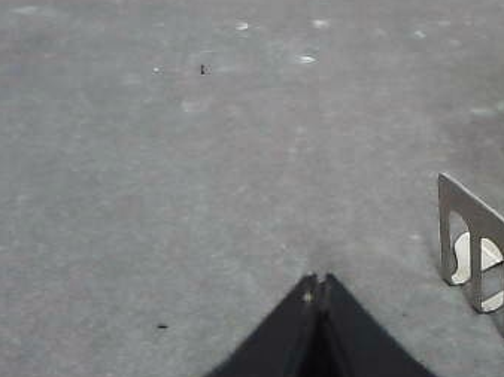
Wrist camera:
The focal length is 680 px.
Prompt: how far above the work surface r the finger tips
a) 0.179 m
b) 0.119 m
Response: b

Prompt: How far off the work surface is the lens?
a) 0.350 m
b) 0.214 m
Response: b

